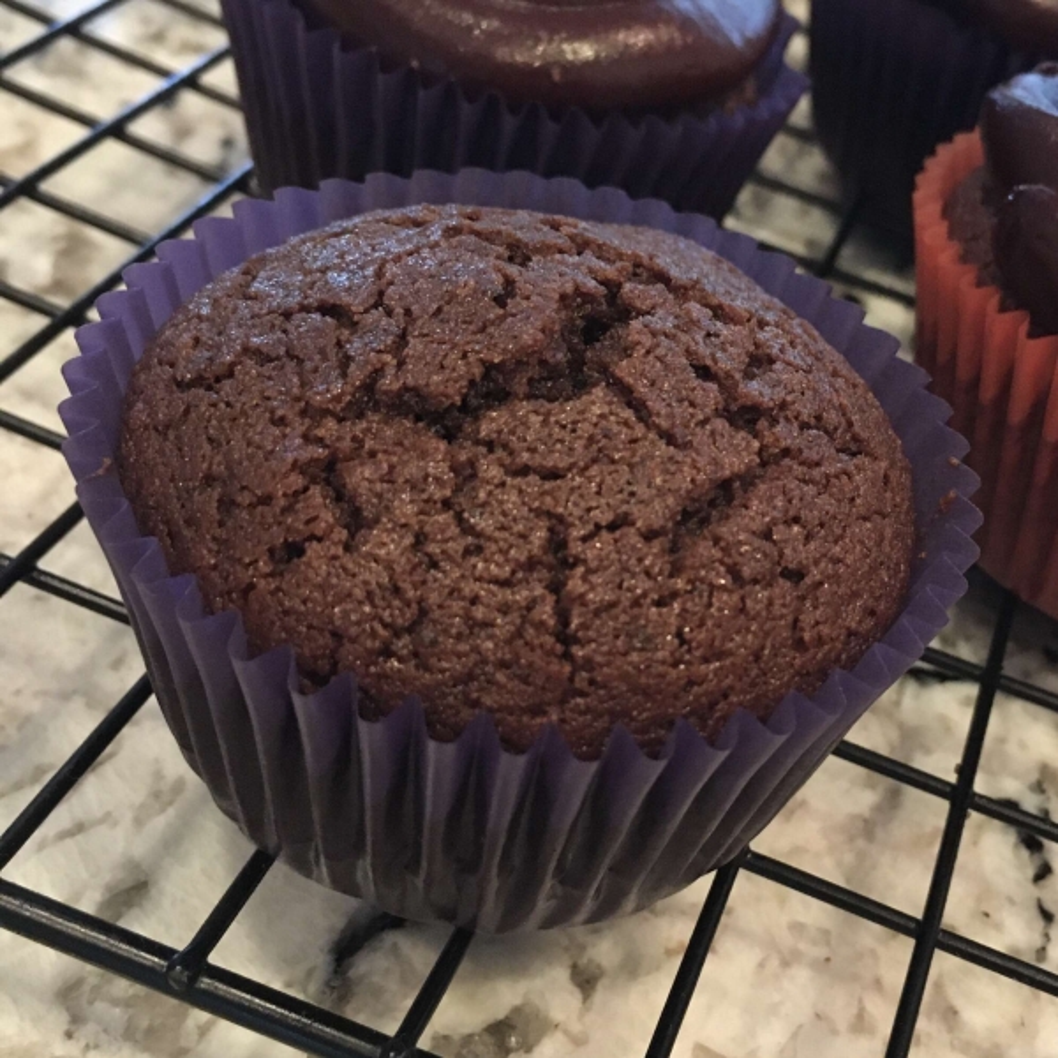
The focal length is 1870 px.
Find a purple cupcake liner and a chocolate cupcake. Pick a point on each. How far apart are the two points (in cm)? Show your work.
Purple cupcake liner: at (476, 785), depth: about 13.2 cm
Chocolate cupcake: at (506, 531), depth: about 13.6 cm
Difference across the image: about 1.8 cm
Depth difference = 13.6 - 13.2 = 0.4 cm
Distance = sqrt(difference across the image^2 + depth difference^2) = sqrt(1.8^2 + 0.4^2) = 1.8 cm
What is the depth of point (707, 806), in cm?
13.8
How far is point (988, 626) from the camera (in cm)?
18.7
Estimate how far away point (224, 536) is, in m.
0.14
